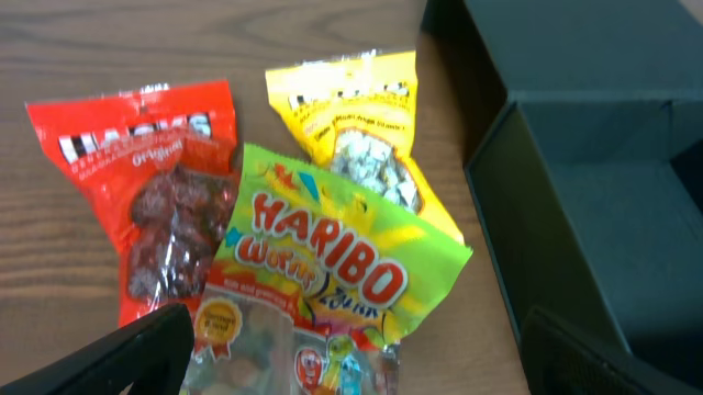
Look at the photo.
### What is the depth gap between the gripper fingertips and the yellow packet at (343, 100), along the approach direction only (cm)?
19.0 cm

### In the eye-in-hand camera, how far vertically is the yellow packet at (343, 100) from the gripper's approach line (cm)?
Up 2.2 cm

